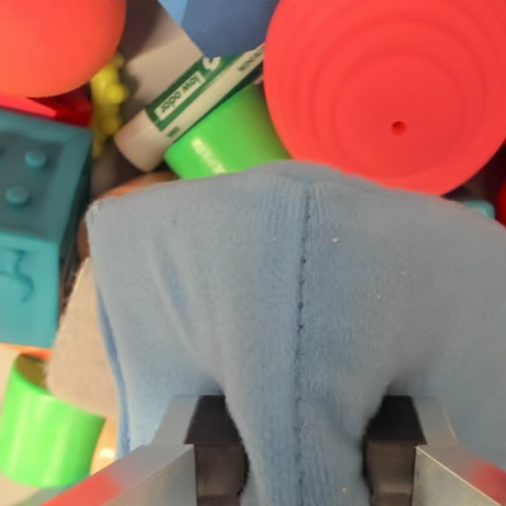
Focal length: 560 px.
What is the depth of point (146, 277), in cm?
10.8
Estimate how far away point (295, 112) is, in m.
0.16
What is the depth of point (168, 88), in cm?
20.8
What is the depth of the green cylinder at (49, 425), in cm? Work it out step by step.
True size ≈ 3.8 cm
Opposite edges: (2, 413), (97, 439)
Size in pixels = √((97 - 2)² + (439 - 413)²) = 98 px
Depth = focal length · true size / size in pixels = 560 · 3.8 / 98 = 21.7 cm
